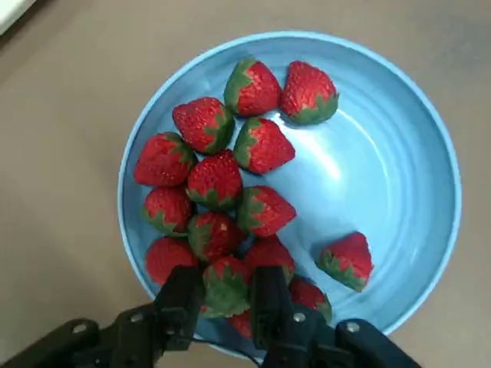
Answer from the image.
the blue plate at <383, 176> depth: 185 mm.
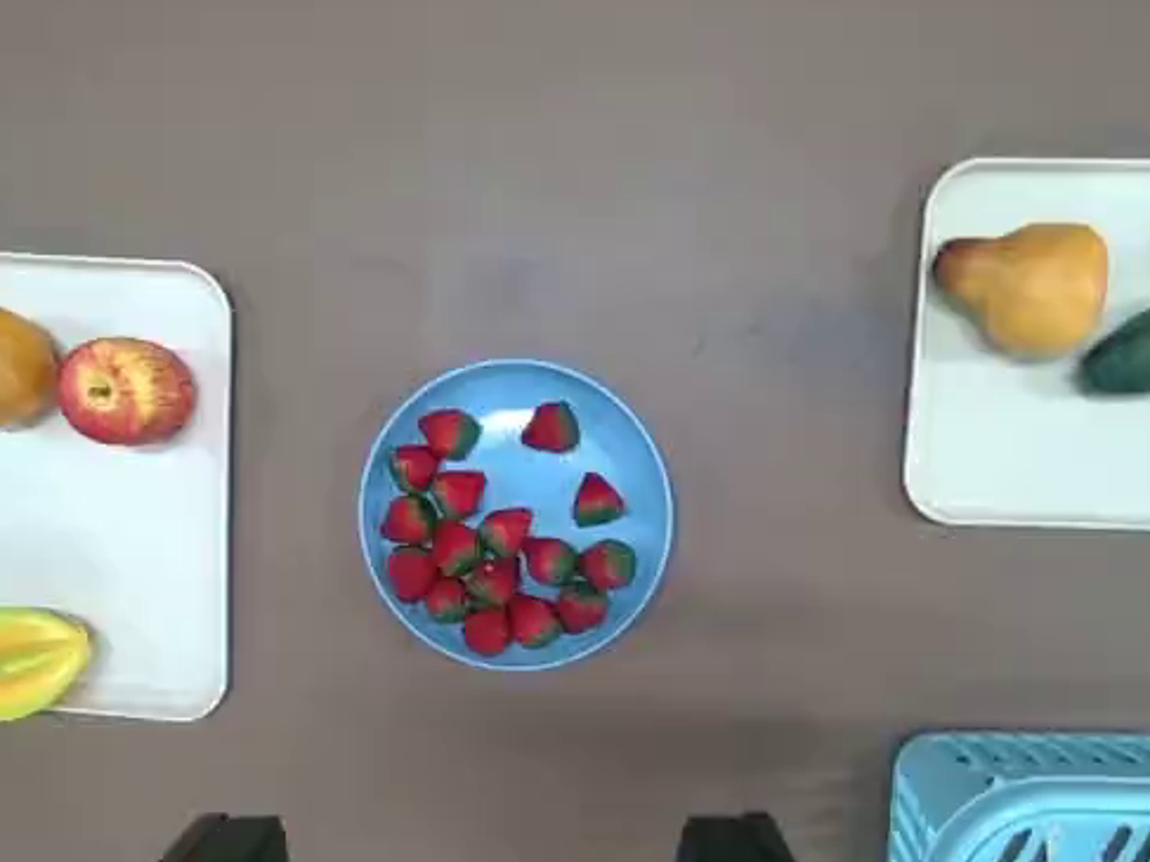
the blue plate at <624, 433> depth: 573 mm.
